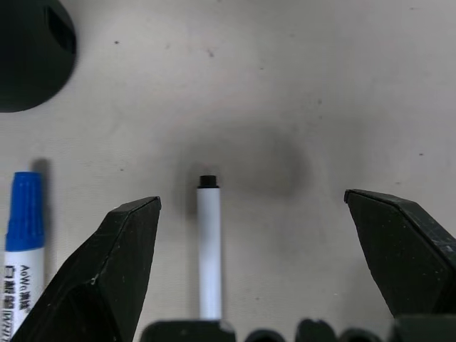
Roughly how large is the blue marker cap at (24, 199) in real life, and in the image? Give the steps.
True size ≈ 3.2 cm
Endpoints: (24, 172), (24, 250)
Size in the image = 250 - 172 = 78 px
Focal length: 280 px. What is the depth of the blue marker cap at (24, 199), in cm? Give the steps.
Depth = focal length × true size / size in the image = 280 × 3.2 / 78 = 11.5 cm
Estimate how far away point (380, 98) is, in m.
0.124
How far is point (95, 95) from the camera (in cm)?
12.5
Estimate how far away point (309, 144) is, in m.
0.122
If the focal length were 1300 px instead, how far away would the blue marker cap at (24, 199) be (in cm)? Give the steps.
Depth = focal length × true size / size in the image = 1300 × 3.2 / 78 = 53.3 cm
